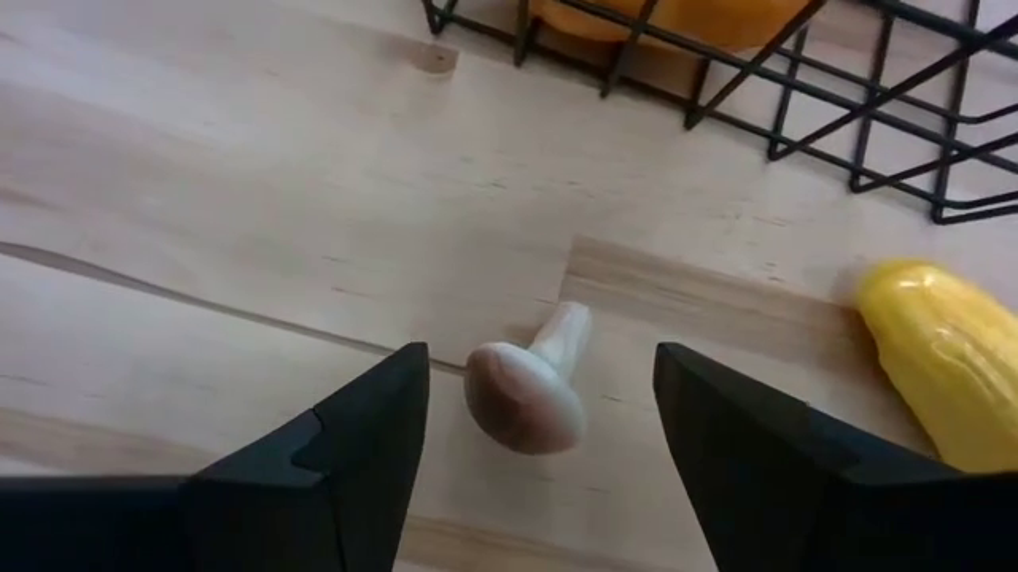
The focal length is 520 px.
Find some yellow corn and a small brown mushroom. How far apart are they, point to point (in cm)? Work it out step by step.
Yellow corn: at (951, 358), depth ≈ 11.7 cm
Small brown mushroom: at (525, 391), depth ≈ 10.6 cm
Gap across the image ≈ 9.8 cm
Depth gap = 11.7 − 10.6 = 1.1 cm
Total distance = √(gap across the image² + depth gap²) = √(9.8² + 1.1²) = 9.9 cm
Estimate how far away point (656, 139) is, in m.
0.147
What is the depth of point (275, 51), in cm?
14.6
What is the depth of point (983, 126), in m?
0.151
